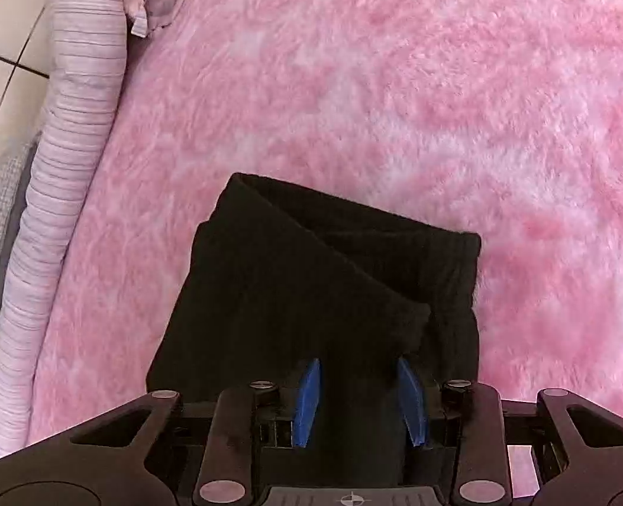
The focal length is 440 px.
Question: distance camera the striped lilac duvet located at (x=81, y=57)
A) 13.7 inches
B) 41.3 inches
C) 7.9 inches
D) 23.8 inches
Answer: D)

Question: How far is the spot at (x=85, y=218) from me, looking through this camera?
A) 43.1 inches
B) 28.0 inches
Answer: B)

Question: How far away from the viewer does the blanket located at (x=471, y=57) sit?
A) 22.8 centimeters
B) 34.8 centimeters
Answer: A)

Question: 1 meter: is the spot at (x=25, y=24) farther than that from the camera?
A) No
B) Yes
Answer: B)

